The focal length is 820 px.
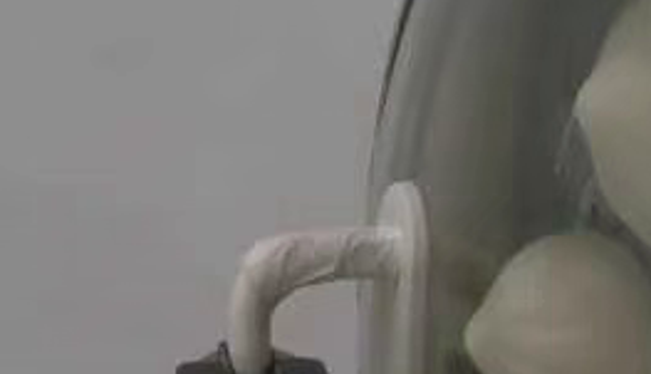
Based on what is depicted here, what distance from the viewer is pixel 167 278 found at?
0.531m

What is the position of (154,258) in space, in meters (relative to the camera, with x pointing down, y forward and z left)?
(0.047, 0.529, 0.114)

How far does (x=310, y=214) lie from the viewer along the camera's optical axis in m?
0.557

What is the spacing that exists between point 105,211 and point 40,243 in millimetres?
47

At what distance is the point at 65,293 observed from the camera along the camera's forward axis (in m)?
0.515

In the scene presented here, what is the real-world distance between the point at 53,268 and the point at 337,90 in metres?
0.224

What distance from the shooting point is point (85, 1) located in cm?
51.7

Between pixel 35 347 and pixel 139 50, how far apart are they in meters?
0.206

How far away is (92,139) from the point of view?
1.703 feet

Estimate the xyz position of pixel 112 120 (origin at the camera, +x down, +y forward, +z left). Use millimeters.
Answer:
(-44, 522, 141)

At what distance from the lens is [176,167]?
0.533 meters

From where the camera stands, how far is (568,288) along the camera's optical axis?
26.0 centimetres

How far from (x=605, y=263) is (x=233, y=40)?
0.335 meters

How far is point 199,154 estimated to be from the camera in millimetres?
536

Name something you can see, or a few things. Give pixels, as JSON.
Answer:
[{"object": "cover", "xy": [493, 18]}]
